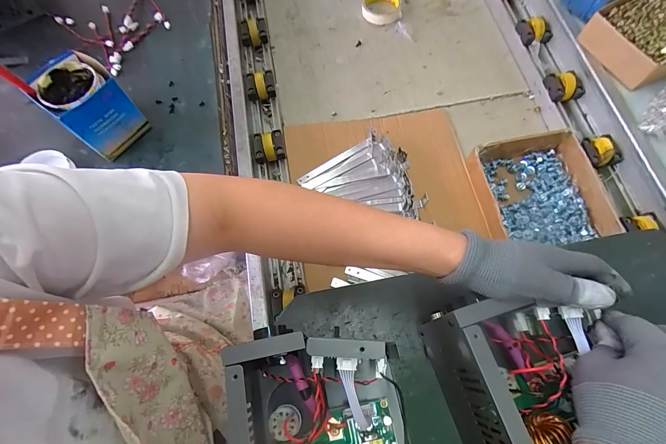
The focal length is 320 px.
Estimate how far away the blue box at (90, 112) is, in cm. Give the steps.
Opposite edges: (45, 64), (134, 143)
Physical size ≈ 17.8 cm
Size in pixels = sqrt((134 - 45)^2 + (143 - 64)^2) = 119 px
Distance from the camera = focal length * physical size / size in pixels = 320 * 17.8 / 119 = 47.9 cm
